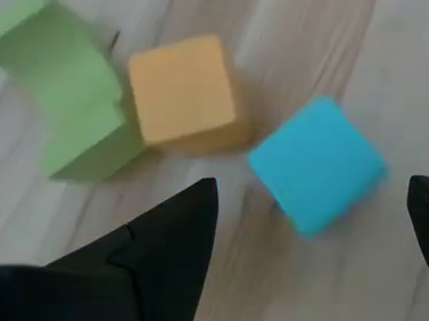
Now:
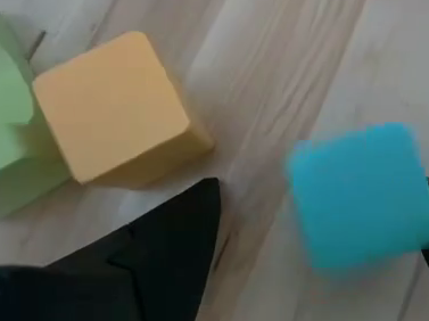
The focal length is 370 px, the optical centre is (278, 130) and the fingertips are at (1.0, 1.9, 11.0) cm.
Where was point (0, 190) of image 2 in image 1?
[106, 153]
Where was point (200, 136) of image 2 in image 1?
[244, 121]
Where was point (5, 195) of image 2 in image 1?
[108, 158]
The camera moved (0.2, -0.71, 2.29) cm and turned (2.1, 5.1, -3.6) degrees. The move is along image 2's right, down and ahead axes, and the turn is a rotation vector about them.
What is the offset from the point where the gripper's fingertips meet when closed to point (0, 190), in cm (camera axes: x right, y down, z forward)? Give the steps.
Same point in image 1: (106, 153)
Lens distortion: small
Without the rotation = (106, 153) rotated by (-2.1, -5.1, 3.6) degrees = (62, 156)
Shift in x = 62 - 0 = 62 px
Pixels from centre = 62 - 278 = -216 px
Depth = (focal length * move right - pixels from centre * move ahead) / shift = (370 * 0.2 - (-216) * 2.29) / 62 = (74 - (-494.64)) / 62 = 568.64 / 62 = 9.2 cm
Right of the camera = (x - centre x) * depth / focal length = (0 - 278) * 9.2 / 370 = -6.9 cm
Down from the camera = (y - centre y) * depth / focal length = (190 - 130) * 9.2 / 370 = 1.5 cm
Offset = (right, down, depth) - fingertips = (-6.9, 1.5, 9.2) - (1.0, 1.9, 11.0) = (-7.9, -0.4, -1.8) cm
Between the fingers? no
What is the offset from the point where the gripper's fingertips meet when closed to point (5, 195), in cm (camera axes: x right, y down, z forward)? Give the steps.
Same point in image 1: (108, 158)
Lens distortion: small
Without the rotation = (108, 158) rotated by (-2.1, -5.1, 3.6) degrees = (64, 161)
Shift in x = 64 - 5 = 59 px
Pixels from centre = 64 - 278 = -214 px
Depth = (focal length * move right - pixels from centre * move ahead) / shift = (370 * 0.2 - (-214) * 2.29) / 59 = (74 - (-490.06)) / 59 = 564.06 / 59 = 9.6 cm
Right of the camera = (x - centre x) * depth / focal length = (5 - 278) * 9.6 / 370 = -7.1 cm
Down from the camera = (y - centre y) * depth / focal length = (195 - 130) * 9.6 / 370 = 1.7 cm
Offset = (right, down, depth) - fingertips = (-7.1, 1.7, 9.6) - (1.0, 1.9, 11.0) = (-8.1, -0.2, -1.4) cm
Between the fingers? no
